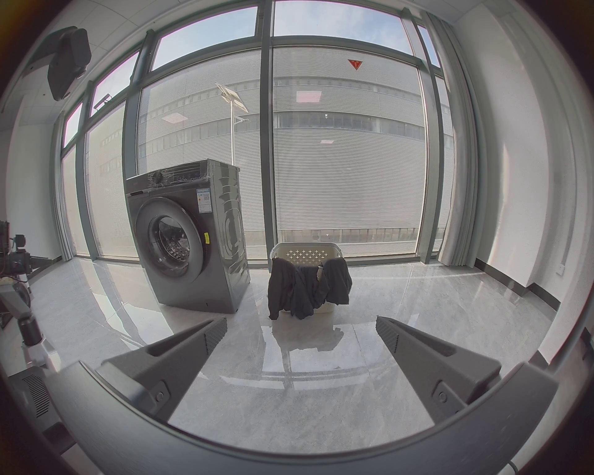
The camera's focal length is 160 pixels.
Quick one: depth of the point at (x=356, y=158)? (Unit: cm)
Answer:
117.8 centimetres
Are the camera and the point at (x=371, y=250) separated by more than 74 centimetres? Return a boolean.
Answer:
true
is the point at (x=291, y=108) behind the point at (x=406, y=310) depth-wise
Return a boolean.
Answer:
true
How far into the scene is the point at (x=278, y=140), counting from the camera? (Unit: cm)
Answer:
113.2 centimetres
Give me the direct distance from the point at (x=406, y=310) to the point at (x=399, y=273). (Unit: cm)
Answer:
47.6 centimetres
